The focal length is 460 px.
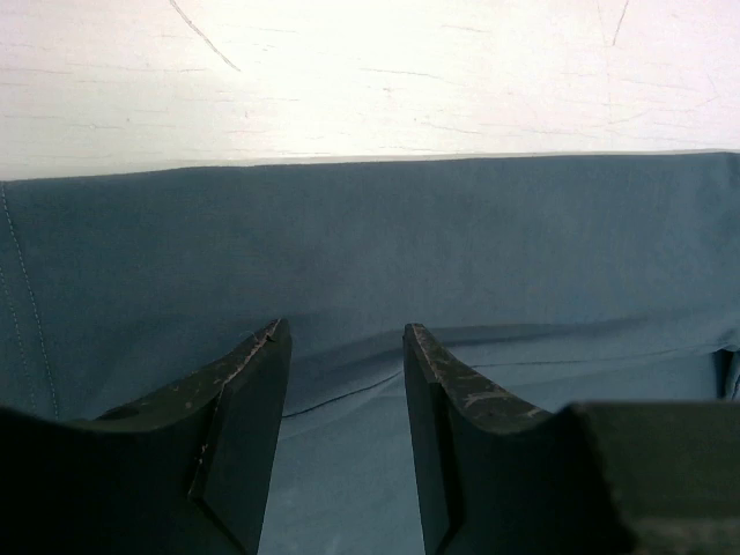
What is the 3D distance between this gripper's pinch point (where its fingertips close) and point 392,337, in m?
0.055

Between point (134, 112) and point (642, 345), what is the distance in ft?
0.910

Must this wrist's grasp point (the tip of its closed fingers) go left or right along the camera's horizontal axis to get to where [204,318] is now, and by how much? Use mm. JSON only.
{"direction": "left", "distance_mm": 54}

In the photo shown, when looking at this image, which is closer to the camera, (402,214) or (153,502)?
(153,502)

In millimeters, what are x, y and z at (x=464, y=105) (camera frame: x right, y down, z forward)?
(48, -82, 211)

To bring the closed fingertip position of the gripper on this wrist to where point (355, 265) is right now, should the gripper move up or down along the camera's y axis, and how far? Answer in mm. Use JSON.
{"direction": "up", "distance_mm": 24}

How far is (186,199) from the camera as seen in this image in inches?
6.41

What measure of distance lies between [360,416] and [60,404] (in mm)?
116

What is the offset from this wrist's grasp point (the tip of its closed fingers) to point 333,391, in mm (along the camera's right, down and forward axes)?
(-7, 30, 45)

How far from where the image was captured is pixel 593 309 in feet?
0.792

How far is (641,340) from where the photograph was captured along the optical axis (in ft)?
0.836

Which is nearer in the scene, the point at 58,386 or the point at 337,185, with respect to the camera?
the point at 58,386

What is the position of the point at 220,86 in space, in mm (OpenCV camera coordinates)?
(-54, -76, 174)

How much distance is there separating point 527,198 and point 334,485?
6.45 inches

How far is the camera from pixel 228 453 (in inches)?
3.47

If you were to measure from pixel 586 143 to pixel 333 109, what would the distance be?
139mm

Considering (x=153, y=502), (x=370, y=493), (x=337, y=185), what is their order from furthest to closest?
(x=370, y=493) > (x=337, y=185) > (x=153, y=502)

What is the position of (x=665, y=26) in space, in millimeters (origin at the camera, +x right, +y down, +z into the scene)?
(169, -142, 249)

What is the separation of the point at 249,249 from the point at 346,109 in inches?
2.87

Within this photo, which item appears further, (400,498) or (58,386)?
(400,498)

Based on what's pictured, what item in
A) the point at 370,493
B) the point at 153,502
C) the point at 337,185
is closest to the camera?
the point at 153,502

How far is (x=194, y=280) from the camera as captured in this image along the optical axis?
16.7 cm

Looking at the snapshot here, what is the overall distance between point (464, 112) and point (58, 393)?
20.1cm

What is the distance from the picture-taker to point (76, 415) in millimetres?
158

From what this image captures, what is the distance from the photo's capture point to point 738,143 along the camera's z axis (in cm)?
27.8

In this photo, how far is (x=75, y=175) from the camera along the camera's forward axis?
0.160 metres

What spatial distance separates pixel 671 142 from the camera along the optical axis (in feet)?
0.848
